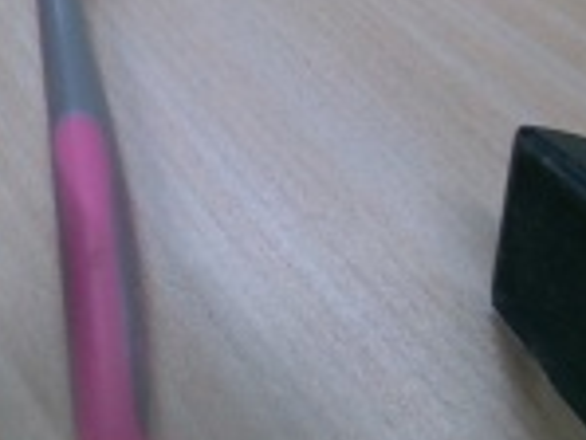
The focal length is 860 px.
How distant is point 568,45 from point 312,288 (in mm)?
52

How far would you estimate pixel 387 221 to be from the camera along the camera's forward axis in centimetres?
11.8

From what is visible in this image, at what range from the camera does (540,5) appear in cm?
13.2

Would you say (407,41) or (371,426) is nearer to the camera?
(371,426)

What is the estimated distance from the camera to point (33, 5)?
0.139 meters

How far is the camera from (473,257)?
0.115 meters

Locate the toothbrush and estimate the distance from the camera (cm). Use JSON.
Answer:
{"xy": [72, 84], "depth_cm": 12.1}

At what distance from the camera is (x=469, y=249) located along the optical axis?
11.6 cm

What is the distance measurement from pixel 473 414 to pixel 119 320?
43 millimetres

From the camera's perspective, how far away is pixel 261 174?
0.400ft

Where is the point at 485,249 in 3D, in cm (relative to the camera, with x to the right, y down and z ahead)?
(2.4, 0.3, 11.5)

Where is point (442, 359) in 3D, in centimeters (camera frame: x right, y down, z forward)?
(1.7, 1.7, 11.0)

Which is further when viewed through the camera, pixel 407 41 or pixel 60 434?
pixel 407 41

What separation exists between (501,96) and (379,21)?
2.2 centimetres

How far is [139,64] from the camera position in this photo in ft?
0.432

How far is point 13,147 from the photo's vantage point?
0.126 metres
